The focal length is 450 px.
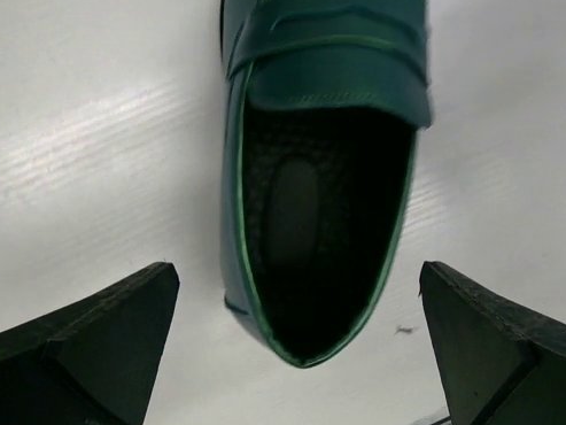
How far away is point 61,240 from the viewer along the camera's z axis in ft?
0.878

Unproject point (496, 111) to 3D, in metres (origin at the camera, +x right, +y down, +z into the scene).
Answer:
(0.140, -0.066, 0.284)

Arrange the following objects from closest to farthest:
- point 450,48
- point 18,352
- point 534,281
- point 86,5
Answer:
point 18,352, point 86,5, point 450,48, point 534,281

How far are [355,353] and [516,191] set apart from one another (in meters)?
0.156

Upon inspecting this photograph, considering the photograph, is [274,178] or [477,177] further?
[477,177]

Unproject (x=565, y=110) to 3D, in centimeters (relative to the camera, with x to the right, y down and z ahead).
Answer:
(19.1, -6.9, 28.9)

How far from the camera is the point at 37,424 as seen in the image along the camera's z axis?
0.078m

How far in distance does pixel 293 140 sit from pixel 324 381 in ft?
0.539

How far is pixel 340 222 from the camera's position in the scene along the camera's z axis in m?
0.268

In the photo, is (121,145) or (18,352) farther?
(121,145)

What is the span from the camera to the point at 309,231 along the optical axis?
10.66 inches

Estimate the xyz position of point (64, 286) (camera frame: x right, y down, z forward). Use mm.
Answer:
(-128, 44, 272)

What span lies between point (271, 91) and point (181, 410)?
21.6 centimetres

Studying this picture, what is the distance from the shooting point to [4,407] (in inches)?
2.75

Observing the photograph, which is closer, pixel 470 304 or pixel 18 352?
pixel 18 352

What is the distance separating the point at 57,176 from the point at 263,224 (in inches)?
4.66

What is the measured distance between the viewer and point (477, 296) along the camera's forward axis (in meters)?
0.103

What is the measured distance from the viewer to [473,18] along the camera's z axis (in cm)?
27.2

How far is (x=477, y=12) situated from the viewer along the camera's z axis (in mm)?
272

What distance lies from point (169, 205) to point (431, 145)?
16.7 cm

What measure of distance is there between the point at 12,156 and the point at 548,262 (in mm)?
349

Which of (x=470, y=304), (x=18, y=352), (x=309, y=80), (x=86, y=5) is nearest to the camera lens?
(x=18, y=352)

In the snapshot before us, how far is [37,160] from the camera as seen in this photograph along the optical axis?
259 millimetres
